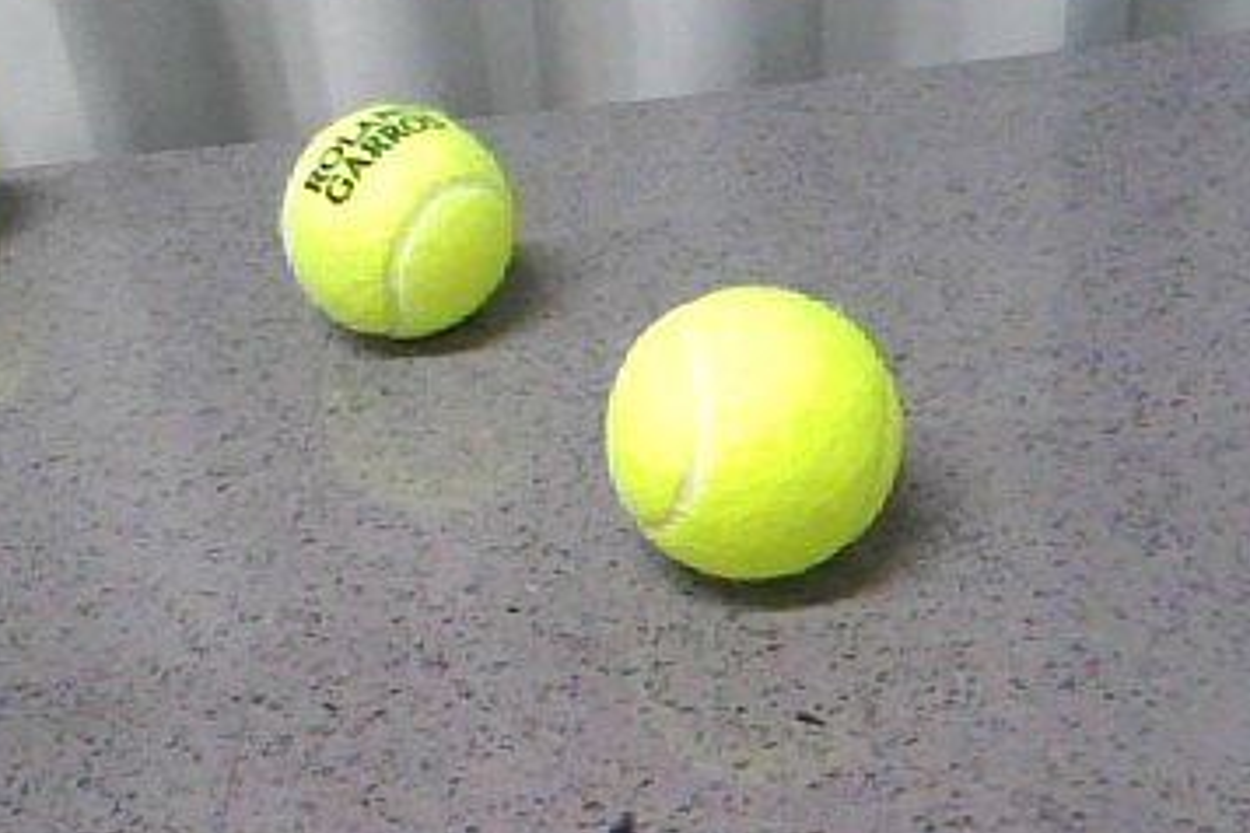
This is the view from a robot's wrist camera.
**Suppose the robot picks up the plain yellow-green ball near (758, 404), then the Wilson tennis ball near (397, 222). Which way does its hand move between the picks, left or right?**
left

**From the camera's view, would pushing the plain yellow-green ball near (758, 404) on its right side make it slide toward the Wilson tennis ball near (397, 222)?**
yes

